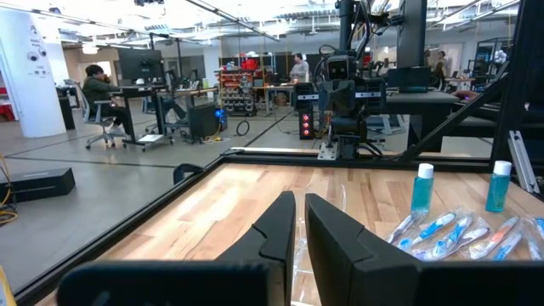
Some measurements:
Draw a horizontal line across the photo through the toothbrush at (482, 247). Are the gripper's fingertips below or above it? Above.
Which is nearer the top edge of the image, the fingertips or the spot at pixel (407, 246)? The fingertips.
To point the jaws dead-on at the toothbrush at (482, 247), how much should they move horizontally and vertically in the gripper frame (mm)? right: 265 and down: 182
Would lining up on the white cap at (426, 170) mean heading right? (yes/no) Yes.
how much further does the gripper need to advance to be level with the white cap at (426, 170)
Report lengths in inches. 11.8
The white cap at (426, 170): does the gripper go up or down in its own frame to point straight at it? down
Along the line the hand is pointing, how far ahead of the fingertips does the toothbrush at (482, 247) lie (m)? 0.203
